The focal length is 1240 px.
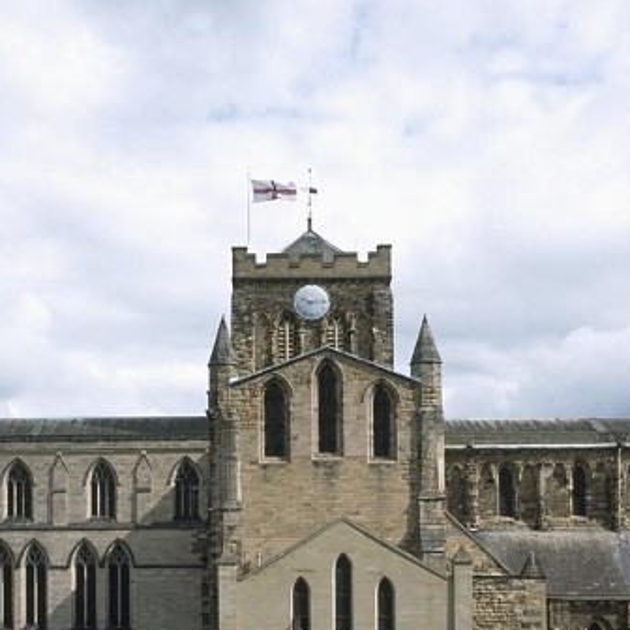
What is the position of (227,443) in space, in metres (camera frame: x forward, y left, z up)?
(47.62, 3.36, -4.95)

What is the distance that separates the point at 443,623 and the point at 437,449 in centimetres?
712

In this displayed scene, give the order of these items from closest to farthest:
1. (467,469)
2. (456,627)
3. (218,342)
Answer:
(456,627) < (218,342) < (467,469)

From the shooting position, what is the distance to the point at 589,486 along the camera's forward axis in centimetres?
6099

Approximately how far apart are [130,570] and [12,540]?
6.71 metres

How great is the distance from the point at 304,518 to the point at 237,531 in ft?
8.67

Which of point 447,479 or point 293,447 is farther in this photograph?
point 447,479

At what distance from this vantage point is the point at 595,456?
61.0 m

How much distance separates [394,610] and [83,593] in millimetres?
29634

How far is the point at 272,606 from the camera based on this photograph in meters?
43.2

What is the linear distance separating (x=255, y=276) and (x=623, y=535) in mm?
21902

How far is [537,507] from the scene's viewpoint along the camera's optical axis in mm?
60370

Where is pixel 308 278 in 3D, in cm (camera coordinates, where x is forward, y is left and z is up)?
(6243, 34, 181)

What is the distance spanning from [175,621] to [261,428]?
23156 millimetres

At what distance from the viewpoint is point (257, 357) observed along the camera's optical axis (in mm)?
60928

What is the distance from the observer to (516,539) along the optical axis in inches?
2341

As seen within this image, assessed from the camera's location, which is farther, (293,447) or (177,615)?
(177,615)

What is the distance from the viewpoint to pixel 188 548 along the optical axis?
6757cm

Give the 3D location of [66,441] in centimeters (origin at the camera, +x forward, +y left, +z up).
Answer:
(6865, 1381, -704)

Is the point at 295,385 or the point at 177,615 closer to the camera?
the point at 295,385

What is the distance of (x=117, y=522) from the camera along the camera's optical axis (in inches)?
2682

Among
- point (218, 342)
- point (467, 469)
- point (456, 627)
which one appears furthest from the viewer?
point (467, 469)

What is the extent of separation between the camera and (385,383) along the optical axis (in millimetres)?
47765
